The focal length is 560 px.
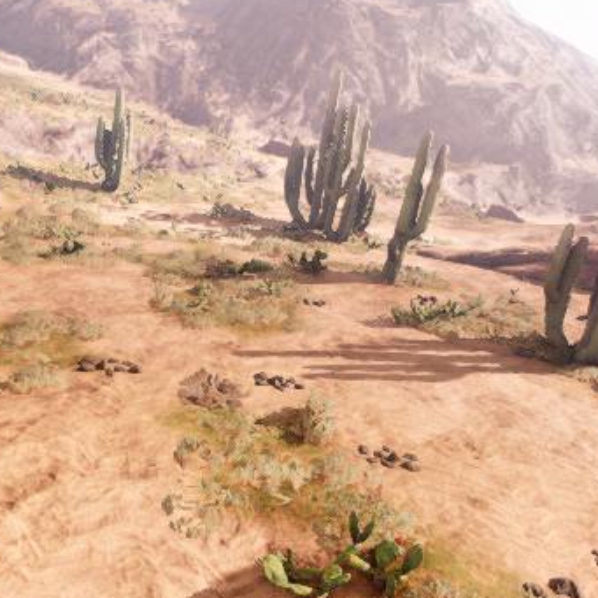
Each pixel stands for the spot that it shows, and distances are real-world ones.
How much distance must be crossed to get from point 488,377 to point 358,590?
598 cm

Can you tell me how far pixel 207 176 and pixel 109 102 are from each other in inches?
730

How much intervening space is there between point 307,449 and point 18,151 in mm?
27035

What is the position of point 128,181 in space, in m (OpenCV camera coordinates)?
(-8.84, -5.88, 29.15)

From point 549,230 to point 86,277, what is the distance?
23.1m

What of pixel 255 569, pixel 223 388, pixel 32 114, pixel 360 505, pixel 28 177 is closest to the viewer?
pixel 255 569

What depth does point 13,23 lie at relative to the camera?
58.1 meters

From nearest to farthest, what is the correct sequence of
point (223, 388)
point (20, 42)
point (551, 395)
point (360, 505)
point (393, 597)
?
1. point (393, 597)
2. point (360, 505)
3. point (223, 388)
4. point (551, 395)
5. point (20, 42)

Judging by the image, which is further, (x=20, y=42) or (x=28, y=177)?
(x=20, y=42)

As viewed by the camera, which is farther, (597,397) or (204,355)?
(597,397)

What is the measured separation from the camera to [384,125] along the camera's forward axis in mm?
52544

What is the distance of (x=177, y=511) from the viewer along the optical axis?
4.52m

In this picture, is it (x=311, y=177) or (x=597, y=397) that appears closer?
(x=597, y=397)

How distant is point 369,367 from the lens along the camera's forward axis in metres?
9.04

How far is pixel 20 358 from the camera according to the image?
23.2 feet

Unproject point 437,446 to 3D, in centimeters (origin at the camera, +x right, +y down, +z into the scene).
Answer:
(157, 175, 670)

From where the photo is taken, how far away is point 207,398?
6528mm

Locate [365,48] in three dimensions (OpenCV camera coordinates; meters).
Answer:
(5.25, -21.93, 57.63)

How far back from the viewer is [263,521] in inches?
183

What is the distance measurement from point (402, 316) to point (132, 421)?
24.2 ft

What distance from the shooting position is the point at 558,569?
4.85 metres

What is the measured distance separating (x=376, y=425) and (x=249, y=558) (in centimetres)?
315

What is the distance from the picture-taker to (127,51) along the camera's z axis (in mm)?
56096
